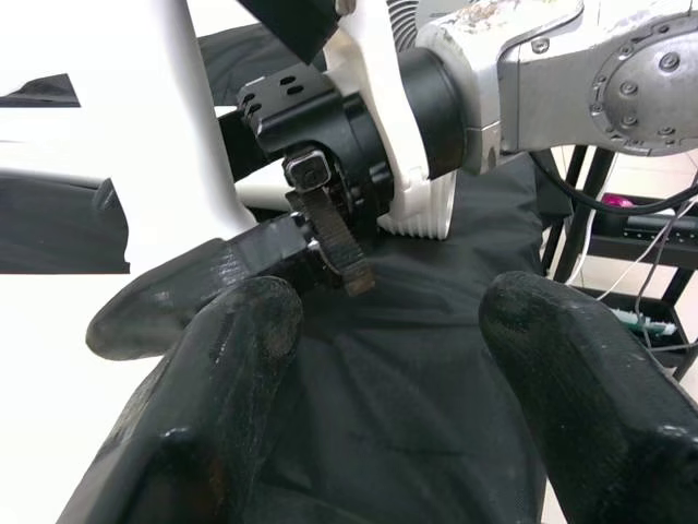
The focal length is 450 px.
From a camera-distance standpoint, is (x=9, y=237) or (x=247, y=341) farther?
(x=9, y=237)

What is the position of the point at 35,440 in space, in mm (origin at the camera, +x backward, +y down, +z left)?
(-145, 59, 104)

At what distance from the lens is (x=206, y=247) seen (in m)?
0.138

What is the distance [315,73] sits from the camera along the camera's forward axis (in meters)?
0.149

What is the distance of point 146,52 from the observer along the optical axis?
0.136m

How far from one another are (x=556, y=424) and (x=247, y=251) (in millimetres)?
94

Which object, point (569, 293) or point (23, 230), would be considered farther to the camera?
point (23, 230)

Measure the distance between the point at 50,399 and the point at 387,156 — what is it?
0.144 metres

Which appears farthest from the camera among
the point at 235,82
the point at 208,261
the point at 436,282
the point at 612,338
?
the point at 235,82

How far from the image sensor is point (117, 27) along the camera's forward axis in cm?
13.2

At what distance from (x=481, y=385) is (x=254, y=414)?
113 millimetres

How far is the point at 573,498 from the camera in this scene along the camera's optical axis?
67 mm

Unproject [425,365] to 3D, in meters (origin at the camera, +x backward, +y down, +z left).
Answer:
(-0.171, 0.040, -0.028)

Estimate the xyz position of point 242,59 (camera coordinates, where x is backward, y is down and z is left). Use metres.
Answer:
(-0.564, -0.258, 0.142)

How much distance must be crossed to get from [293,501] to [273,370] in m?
0.068

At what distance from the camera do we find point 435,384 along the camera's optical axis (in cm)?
16.3

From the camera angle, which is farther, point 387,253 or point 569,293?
point 387,253

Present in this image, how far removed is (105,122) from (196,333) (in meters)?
0.113

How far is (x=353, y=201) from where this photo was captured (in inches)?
5.74

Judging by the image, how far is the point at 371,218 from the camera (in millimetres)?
156

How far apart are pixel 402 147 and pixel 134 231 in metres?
0.104

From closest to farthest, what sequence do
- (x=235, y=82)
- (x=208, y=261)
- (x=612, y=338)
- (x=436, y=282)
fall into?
(x=612, y=338)
(x=208, y=261)
(x=436, y=282)
(x=235, y=82)

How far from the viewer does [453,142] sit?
157 millimetres
